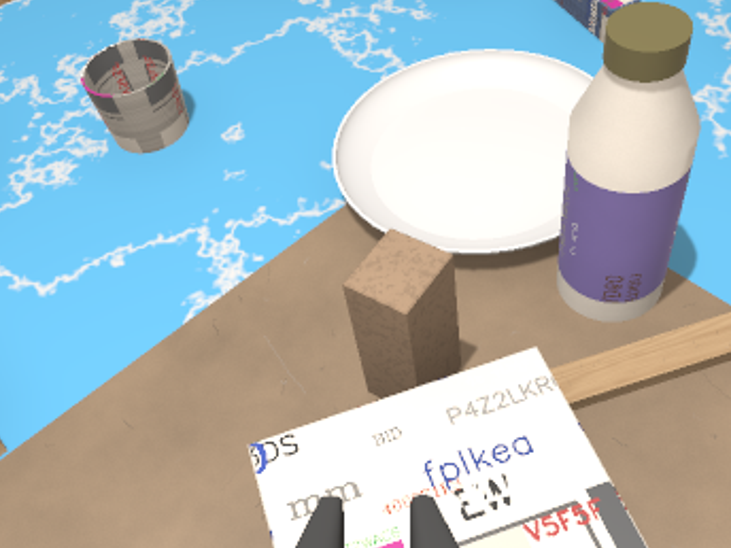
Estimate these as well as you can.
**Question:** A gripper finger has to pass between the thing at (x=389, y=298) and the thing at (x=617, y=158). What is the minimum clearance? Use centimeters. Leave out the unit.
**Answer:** 6

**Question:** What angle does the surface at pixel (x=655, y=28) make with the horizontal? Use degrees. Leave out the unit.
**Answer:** 0

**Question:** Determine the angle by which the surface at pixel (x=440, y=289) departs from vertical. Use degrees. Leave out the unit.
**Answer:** 1

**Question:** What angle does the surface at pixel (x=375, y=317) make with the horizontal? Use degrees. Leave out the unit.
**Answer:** 90

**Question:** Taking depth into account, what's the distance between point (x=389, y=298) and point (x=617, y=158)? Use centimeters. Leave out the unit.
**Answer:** 10

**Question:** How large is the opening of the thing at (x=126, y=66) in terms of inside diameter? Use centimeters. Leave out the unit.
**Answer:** 5

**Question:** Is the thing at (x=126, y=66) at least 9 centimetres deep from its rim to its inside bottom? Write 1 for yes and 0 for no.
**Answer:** 0

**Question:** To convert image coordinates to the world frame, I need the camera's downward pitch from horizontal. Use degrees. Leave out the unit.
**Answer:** 49

